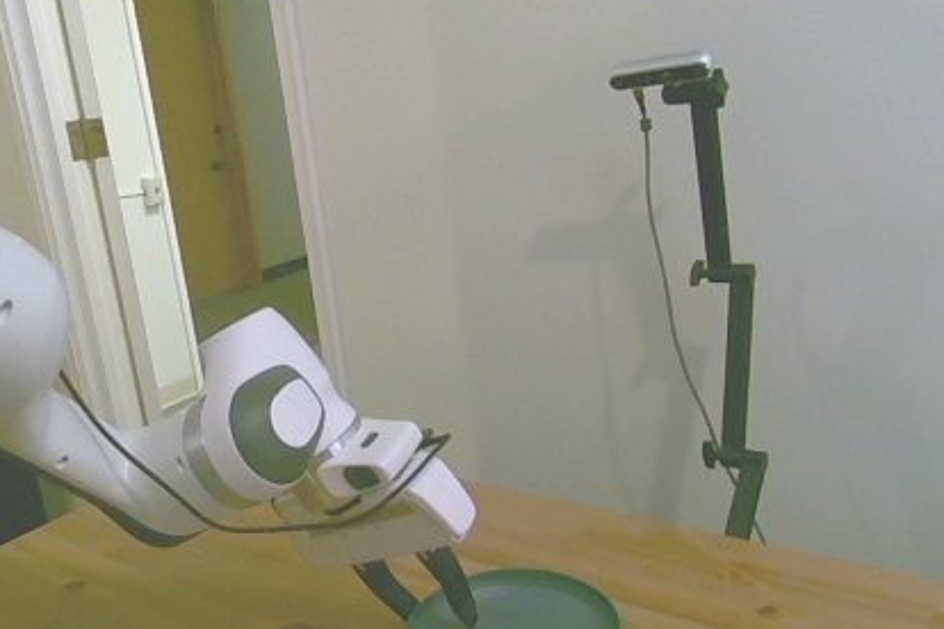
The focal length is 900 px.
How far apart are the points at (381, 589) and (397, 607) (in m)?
0.023
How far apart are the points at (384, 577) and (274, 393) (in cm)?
26.1
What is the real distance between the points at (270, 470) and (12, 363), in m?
0.210
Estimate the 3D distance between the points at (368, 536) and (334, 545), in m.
0.049
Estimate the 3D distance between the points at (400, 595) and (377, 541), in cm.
8.3
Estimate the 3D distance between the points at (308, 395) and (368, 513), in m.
0.141
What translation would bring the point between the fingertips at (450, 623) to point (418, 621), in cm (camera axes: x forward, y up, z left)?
1.6, -0.3, 2.9
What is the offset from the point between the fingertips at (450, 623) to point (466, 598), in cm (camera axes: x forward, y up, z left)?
-3.5, 3.4, -1.1
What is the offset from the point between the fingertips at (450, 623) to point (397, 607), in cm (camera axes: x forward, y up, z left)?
0.8, 1.3, 4.9
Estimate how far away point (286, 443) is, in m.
0.668
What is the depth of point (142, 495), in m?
0.696
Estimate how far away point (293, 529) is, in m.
0.853
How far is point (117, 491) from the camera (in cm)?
69.3
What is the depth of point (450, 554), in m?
0.795
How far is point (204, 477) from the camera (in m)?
0.671
